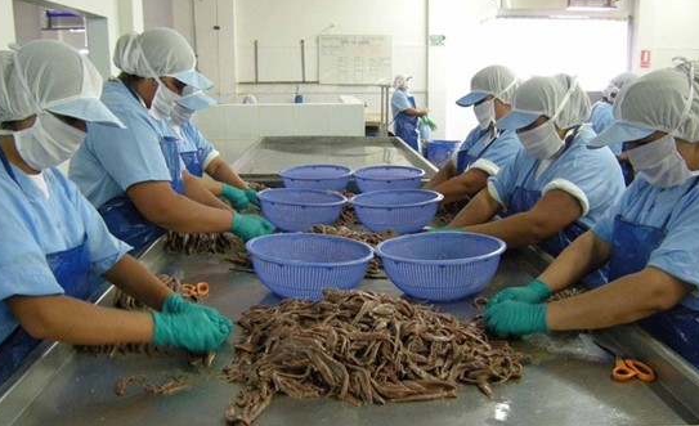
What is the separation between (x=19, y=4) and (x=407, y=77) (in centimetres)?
588

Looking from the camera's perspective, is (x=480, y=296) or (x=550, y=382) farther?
(x=480, y=296)

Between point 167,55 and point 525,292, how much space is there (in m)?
1.81

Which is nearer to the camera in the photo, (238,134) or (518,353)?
(518,353)

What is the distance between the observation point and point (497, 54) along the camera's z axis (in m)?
11.8

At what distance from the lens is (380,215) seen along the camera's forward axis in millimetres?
2974

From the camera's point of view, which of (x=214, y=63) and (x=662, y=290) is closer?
(x=662, y=290)

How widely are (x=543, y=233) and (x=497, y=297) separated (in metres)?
0.76

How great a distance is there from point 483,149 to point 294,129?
3326mm

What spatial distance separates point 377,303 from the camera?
190 centimetres

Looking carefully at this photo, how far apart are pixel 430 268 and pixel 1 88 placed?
1324 millimetres

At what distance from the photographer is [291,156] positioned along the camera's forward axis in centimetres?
577

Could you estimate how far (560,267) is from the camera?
2.30 m

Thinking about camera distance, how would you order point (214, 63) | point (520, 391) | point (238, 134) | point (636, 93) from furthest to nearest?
point (214, 63) > point (238, 134) > point (636, 93) > point (520, 391)

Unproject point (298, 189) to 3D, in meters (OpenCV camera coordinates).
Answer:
(-0.26, -0.12, 3.28)

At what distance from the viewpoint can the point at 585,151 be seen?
9.13 ft

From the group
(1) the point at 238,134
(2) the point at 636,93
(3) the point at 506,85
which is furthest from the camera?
(1) the point at 238,134

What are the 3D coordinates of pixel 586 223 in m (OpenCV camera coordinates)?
(1.00, 0.04, 2.76)

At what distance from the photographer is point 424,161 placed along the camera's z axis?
5.31 metres

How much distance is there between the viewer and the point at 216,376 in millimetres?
1715

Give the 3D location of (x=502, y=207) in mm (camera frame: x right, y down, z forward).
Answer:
(782, -26, 3325)

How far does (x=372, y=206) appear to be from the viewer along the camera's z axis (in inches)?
116

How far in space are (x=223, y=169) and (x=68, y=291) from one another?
2432 mm
